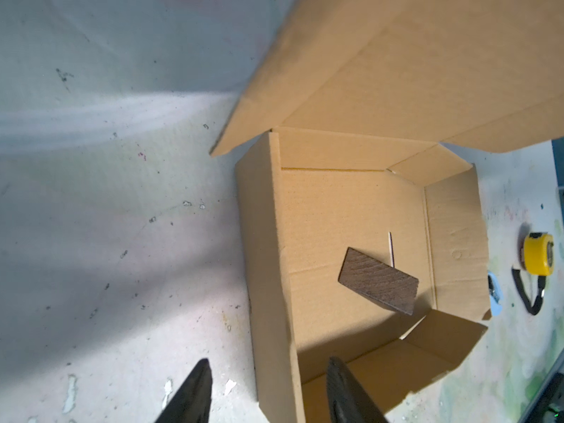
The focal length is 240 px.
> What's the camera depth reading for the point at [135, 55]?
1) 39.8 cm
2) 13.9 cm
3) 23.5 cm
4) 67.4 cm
2
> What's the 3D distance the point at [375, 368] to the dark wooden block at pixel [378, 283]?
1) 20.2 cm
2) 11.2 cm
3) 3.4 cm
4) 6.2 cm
4
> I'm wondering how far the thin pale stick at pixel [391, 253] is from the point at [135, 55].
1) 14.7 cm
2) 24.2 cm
2
